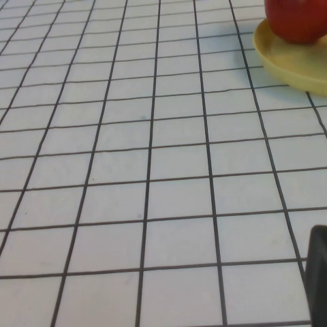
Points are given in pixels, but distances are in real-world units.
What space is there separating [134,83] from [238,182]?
183 millimetres

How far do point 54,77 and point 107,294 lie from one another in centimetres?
28.8

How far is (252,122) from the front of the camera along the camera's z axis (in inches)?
13.91

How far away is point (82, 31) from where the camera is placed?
1.792 ft

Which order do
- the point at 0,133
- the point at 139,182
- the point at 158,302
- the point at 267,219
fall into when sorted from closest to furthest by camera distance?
the point at 158,302, the point at 267,219, the point at 139,182, the point at 0,133

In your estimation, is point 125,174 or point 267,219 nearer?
point 267,219

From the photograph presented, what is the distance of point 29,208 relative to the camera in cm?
31.3

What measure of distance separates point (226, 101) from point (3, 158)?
0.205m

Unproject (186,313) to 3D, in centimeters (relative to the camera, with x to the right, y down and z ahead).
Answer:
(1.3, 8.5, 23.2)

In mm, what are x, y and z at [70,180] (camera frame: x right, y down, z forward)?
(-74, 13, 331)

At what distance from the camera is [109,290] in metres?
0.251

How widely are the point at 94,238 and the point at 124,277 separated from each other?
4.1 centimetres

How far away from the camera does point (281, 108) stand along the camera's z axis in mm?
363

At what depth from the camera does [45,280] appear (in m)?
0.263

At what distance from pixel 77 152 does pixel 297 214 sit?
189 mm

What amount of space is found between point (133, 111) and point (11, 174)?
0.121 metres

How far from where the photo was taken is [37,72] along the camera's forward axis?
1.562ft

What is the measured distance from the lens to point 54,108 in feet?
1.361

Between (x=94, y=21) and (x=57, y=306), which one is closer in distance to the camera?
(x=57, y=306)

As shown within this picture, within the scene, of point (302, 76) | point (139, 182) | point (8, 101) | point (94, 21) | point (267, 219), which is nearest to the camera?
point (267, 219)

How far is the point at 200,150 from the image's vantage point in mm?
336

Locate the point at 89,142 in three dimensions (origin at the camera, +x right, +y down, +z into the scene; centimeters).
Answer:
(-6.5, -1.8, 36.5)
